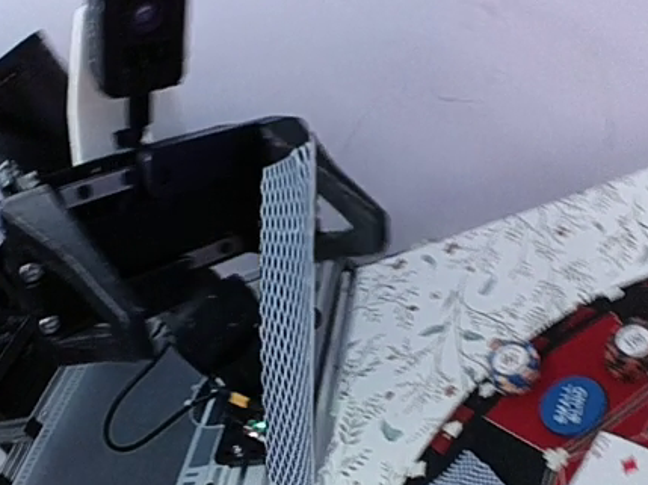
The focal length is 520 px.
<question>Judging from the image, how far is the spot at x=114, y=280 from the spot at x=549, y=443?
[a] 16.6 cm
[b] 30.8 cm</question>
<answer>b</answer>
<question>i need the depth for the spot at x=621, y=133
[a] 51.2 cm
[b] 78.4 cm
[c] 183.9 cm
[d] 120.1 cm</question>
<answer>a</answer>
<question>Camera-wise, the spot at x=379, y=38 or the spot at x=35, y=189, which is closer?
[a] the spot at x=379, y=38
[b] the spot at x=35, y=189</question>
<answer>b</answer>
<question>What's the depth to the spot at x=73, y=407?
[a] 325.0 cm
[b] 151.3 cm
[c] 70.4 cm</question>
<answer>c</answer>
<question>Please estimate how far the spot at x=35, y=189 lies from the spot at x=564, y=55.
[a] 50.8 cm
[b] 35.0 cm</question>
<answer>a</answer>
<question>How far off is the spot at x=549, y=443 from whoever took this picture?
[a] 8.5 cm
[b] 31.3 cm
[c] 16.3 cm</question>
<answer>b</answer>
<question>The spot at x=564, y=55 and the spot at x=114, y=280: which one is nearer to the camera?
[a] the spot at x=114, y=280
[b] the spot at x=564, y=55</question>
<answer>a</answer>
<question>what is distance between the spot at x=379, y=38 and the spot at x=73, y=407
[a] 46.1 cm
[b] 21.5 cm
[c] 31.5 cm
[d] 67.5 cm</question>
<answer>d</answer>
